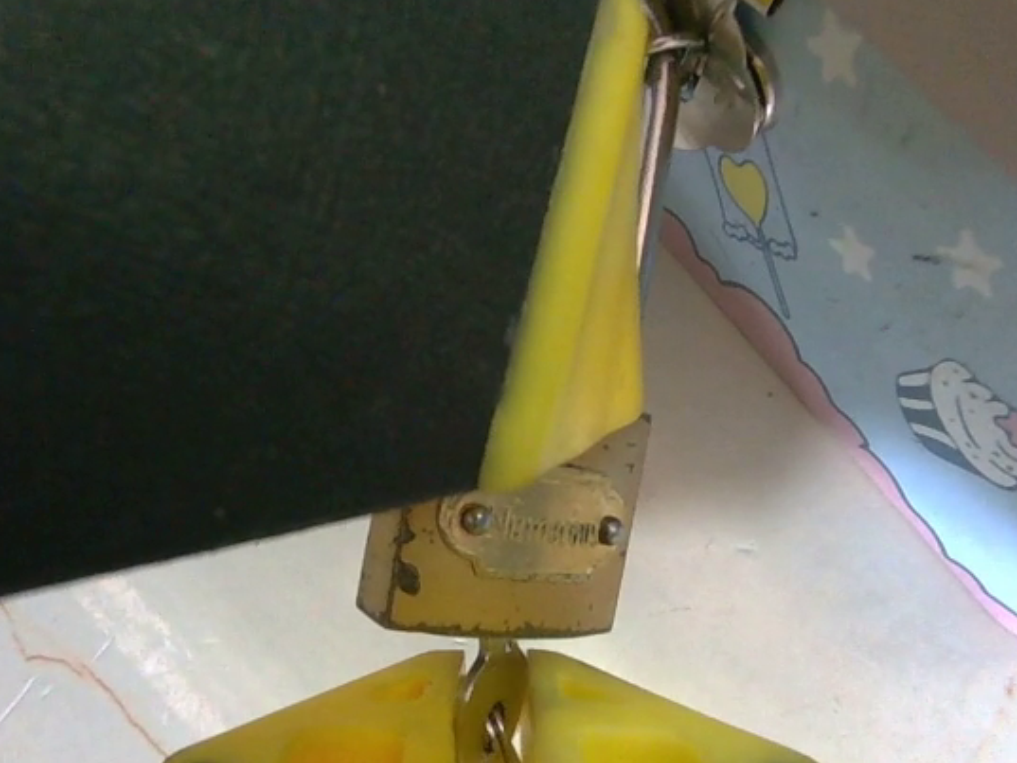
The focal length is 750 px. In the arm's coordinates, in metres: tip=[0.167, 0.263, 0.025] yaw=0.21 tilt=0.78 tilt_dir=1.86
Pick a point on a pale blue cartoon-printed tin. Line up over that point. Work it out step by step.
Pale blue cartoon-printed tin: at (963, 356)
Spot straight below the gripper: (495, 688)
Gap right in the picture ≈ 0.051 m
Gap up in the picture ≈ 0.033 m
Picture right, in the arm's axes = (cos(yaw), sin(yaw)) = (cos(0.21), sin(0.21)) = (0.978, 0.208)
Picture up, in the arm's axes = (-sin(yaw), cos(yaw)) = (-0.208, 0.978)
Move = gap right * picture right + gap up * picture up = 0.051 * (0.978, 0.208) + 0.033 * (-0.208, 0.978) = (0.043, 0.043) m
Target = tip + move = (0.167, 0.263) + (0.043, 0.043) = (0.210, 0.306) m
Distance to move = sqrt(0.043^2 + 0.043^2) = 0.061 m
Lined up already (within 0.02 m)? 0.061 >= 0.02, so no
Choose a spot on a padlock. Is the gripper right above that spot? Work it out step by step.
Padlock: at (523, 563)
Spot straight below the gripper: (495, 688)
Gap right in the picture ≈ 0.005 m
Gap up in the picture ≈ 0.013 m
Picture right, in the arm's axes = (cos(yaw), sin(yaw)) = (cos(0.21), sin(0.21)) = (0.978, 0.208)
Picture up, in the arm's axes = (-sin(yaw), cos(yaw)) = (-0.208, 0.978)
Move = gap right * picture right + gap up * picture up = 0.005 * (0.978, 0.208) + 0.013 * (-0.208, 0.978) = (0.002, 0.014) m
Target = tip + move = (0.167, 0.263) + (0.002, 0.014) = (0.169, 0.277) m
Distance to move = sqrt(0.002^2 + 0.014^2) = 0.014 m
Lined up (within 0.02 m)? 0.014 < 0.02, so yes
